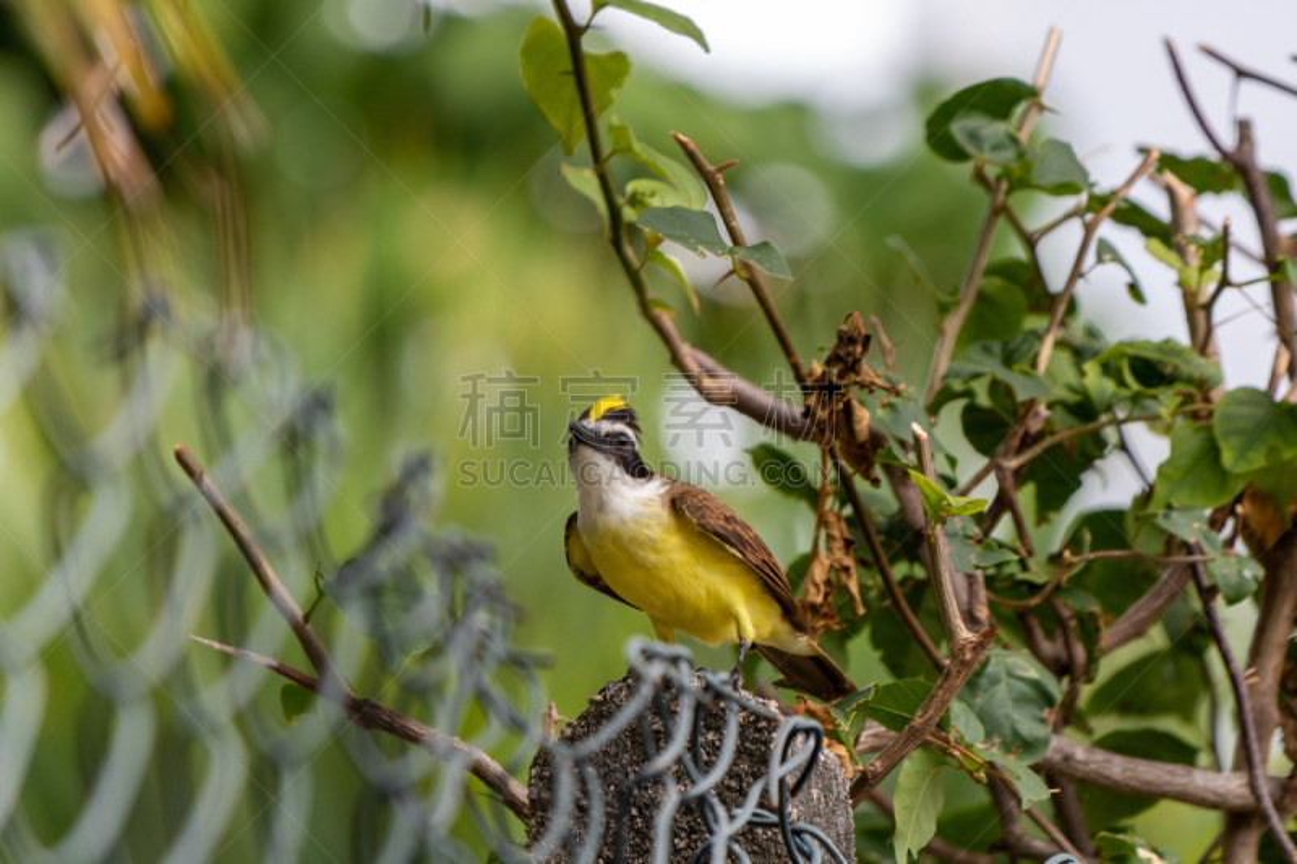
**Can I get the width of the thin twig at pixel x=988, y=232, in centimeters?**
0.9 centimetres

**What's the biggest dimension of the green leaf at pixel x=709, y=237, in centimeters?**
6.8 centimetres

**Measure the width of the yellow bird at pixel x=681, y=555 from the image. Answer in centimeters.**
7.0 centimetres

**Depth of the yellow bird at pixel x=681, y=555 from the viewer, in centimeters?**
78.2 centimetres

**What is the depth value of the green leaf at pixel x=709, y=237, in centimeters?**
63.5 centimetres

